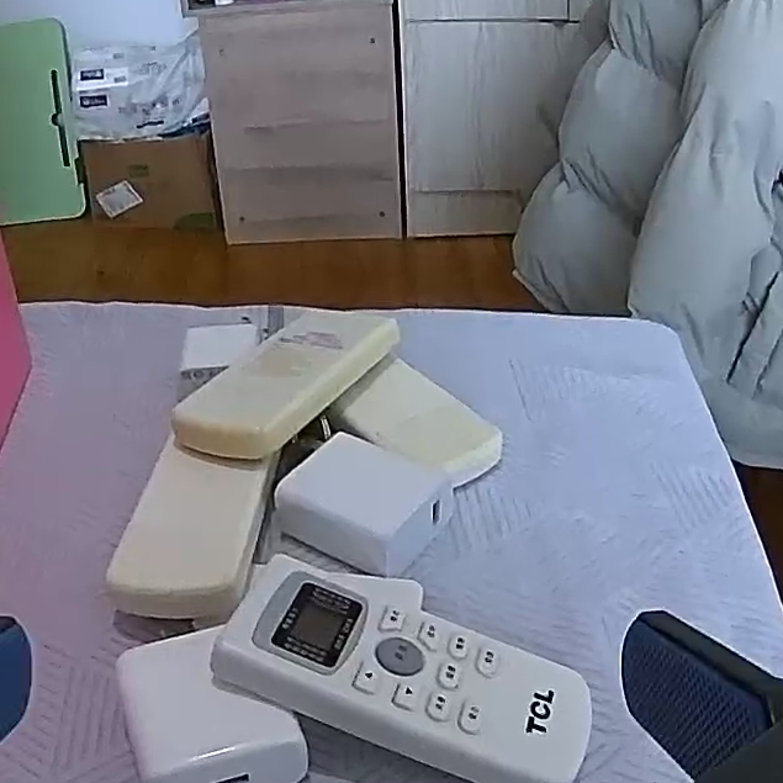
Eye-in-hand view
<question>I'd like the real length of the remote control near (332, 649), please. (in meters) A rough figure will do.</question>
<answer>roughly 0.12 m</answer>
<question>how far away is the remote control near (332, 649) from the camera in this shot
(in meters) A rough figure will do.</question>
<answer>roughly 0.29 m</answer>
